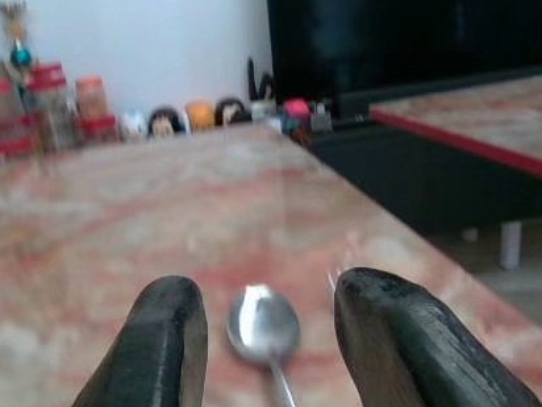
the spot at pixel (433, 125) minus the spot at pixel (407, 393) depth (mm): 729
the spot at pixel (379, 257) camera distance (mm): 391
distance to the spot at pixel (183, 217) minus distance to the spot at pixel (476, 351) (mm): 449
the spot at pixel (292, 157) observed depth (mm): 710
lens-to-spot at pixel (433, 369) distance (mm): 68
